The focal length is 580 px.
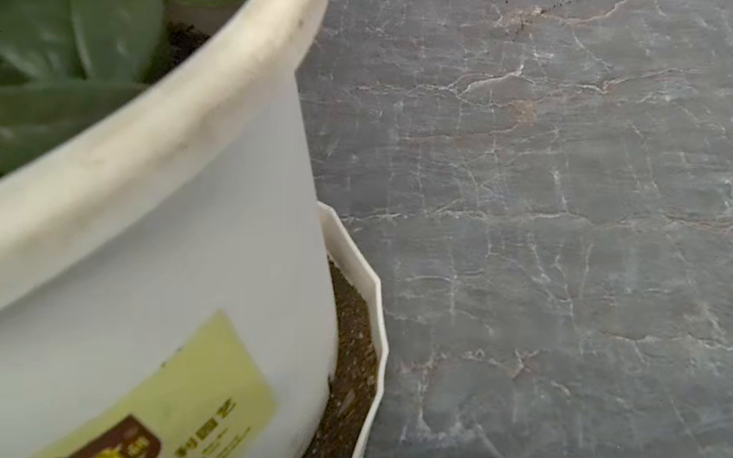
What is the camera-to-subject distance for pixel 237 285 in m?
0.130

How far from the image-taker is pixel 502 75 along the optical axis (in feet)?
1.028

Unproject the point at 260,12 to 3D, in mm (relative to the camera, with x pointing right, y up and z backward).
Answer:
(-17, 34, -97)

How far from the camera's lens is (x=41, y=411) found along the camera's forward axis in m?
0.109

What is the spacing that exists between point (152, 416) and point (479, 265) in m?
0.142

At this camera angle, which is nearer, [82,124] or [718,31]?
[82,124]

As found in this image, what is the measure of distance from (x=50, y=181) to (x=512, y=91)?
264 mm

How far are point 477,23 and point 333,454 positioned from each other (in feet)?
0.825

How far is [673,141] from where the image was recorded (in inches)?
10.46

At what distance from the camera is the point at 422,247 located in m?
0.248

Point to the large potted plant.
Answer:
(65, 333)

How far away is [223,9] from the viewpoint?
111 mm

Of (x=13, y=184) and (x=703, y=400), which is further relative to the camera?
(x=703, y=400)

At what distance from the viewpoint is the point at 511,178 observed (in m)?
0.265

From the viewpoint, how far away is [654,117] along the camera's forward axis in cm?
27.7

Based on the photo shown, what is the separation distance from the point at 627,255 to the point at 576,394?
6.4cm

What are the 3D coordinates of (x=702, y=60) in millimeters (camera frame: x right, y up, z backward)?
(194, 91, -299)

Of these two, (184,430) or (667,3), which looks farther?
(667,3)
